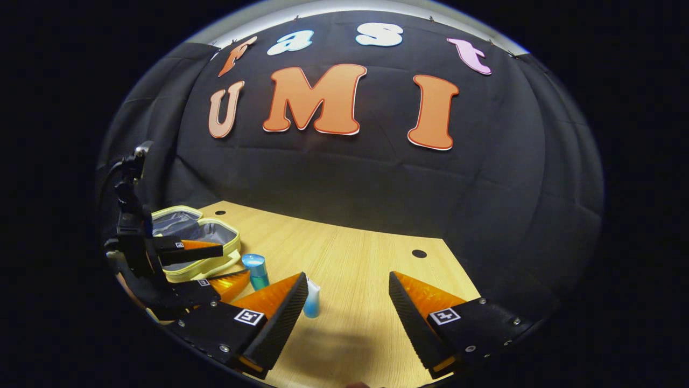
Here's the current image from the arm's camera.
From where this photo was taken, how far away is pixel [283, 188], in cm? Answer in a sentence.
Pixel [283, 188] is at a depth of 65.6 centimeters.
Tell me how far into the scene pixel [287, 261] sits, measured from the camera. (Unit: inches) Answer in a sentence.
Pixel [287, 261] appears at a camera distance of 17.2 inches.
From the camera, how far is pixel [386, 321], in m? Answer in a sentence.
From the lens, pixel [386, 321] is about 0.265 meters away.
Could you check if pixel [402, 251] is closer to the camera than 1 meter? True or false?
true
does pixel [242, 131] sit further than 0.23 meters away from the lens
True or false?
true
